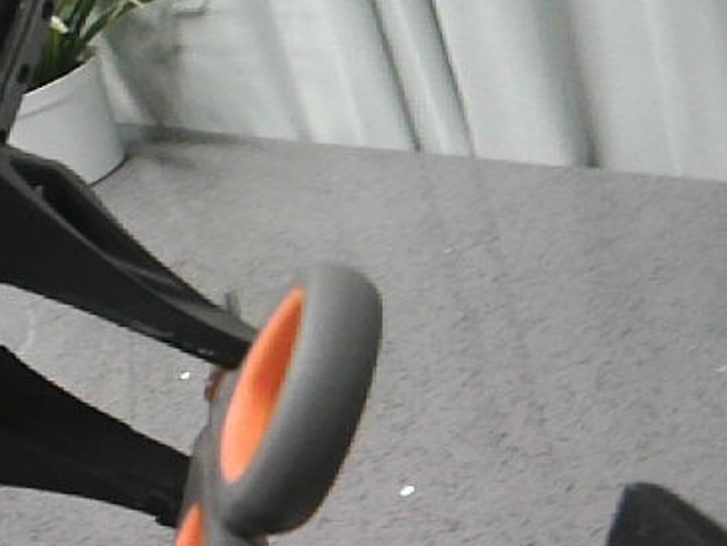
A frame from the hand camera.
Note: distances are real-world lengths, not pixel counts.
Q: distance between the spot at x=425, y=256 and the spot at x=88, y=2? Close to 53 cm.
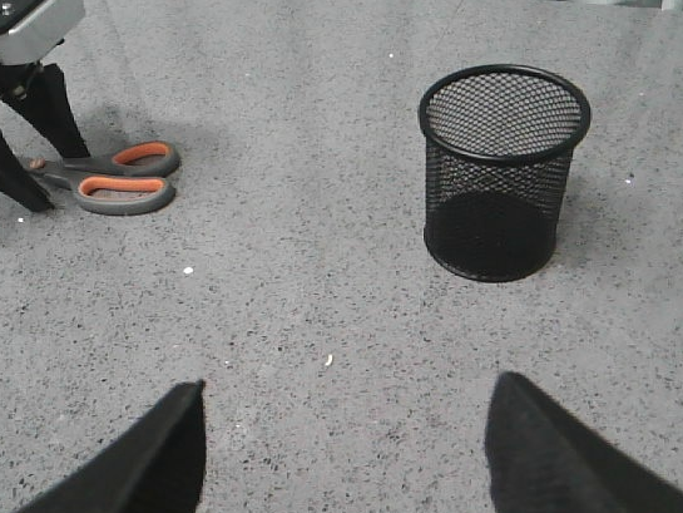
Q: distance between the spot at x=199, y=131 and the spot at x=39, y=355? Close to 22 cm.
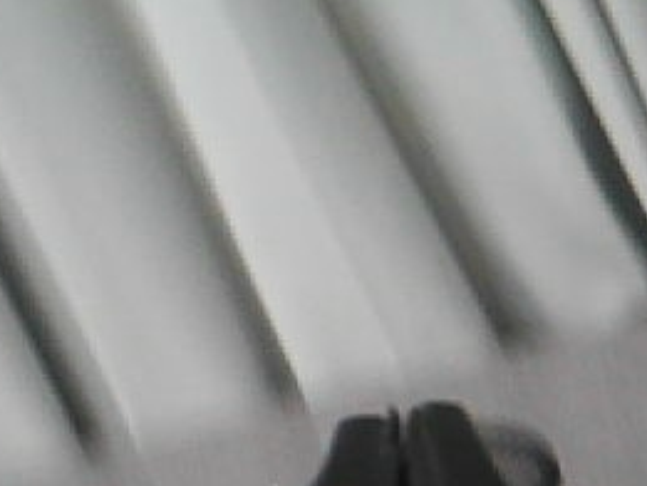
Q: distance between the spot at x=363, y=154 and the spot at x=544, y=219? Close to 12 cm.
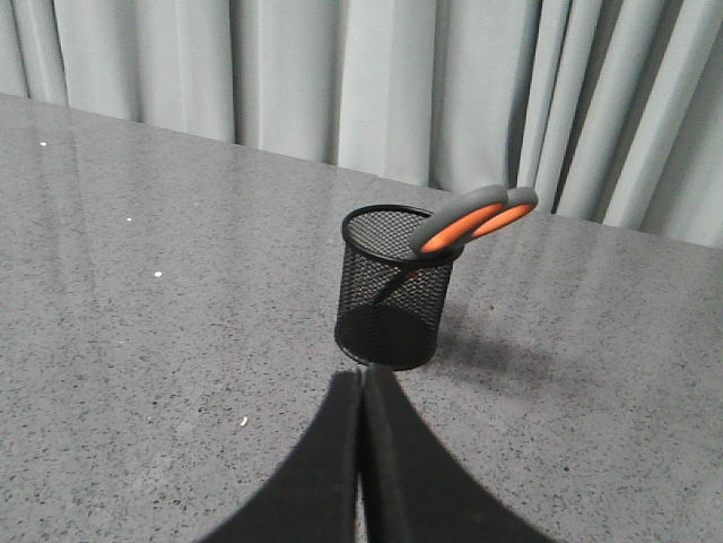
Q: distance between the spot at x=386, y=39 and the spot at x=306, y=373? Close to 45 cm.
